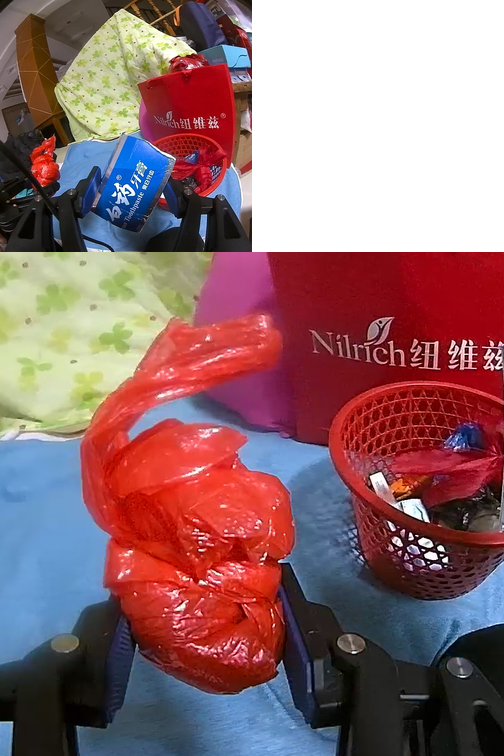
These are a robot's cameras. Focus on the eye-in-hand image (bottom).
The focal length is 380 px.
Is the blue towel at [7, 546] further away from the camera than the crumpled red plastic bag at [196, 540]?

Yes.

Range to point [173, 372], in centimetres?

Around 9.2 centimetres.

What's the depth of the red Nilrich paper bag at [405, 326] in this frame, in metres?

Around 0.351 metres.

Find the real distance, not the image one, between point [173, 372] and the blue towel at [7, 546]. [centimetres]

Around 58.7 centimetres.

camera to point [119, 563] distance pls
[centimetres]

Around 8.5 centimetres.

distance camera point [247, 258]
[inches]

Around 22.2 inches.

